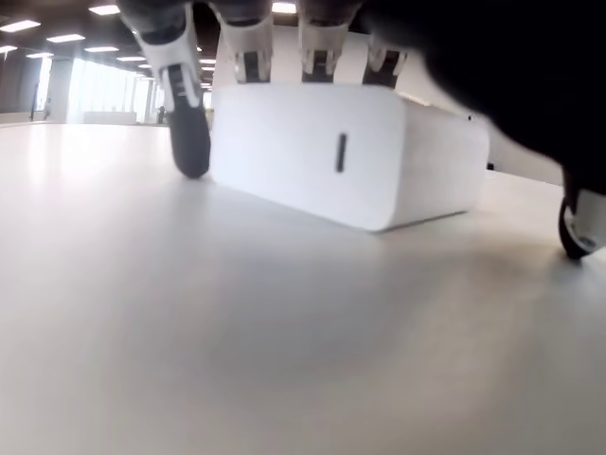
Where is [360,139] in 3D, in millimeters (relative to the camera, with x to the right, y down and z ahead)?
(16, -27, 109)

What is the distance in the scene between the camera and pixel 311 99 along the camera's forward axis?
11.4 centimetres

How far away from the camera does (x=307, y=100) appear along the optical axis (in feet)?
0.380

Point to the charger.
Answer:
(347,167)

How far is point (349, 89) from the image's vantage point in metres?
0.106

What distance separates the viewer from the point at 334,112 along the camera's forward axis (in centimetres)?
11.1

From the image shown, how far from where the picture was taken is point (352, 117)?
0.108 m

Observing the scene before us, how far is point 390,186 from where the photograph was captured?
10.7 centimetres

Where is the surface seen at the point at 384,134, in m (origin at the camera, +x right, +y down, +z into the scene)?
(0.023, -0.027, 0.104)

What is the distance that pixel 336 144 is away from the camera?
11.4 cm

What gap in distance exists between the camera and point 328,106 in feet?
0.367
